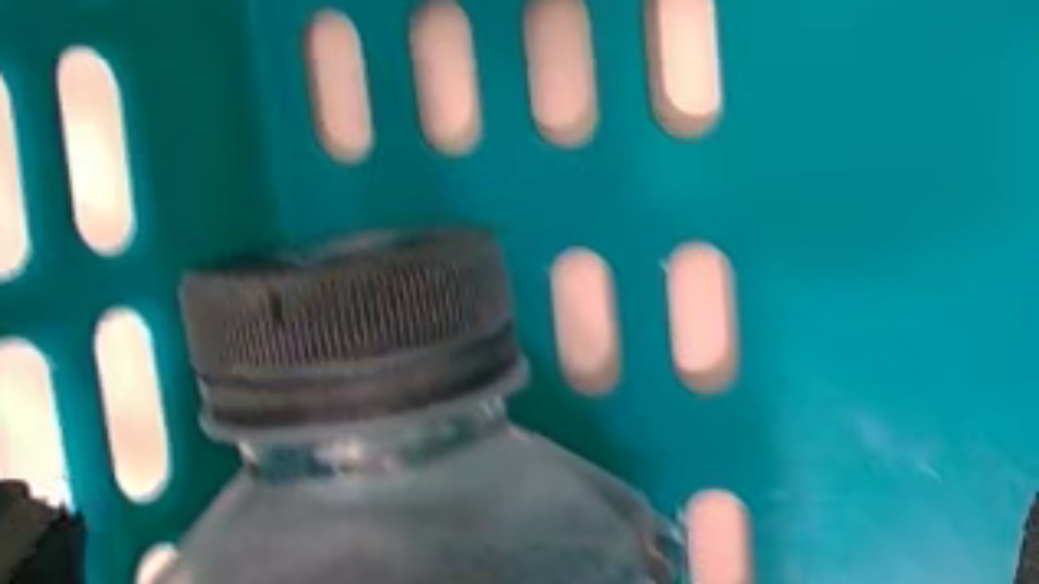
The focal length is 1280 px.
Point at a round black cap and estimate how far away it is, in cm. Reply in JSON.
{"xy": [365, 326], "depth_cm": 14.5}
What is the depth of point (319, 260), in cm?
14.7
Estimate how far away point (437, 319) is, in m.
0.149
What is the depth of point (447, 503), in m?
0.151
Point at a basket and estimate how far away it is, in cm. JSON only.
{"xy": [942, 155], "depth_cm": 17.3}
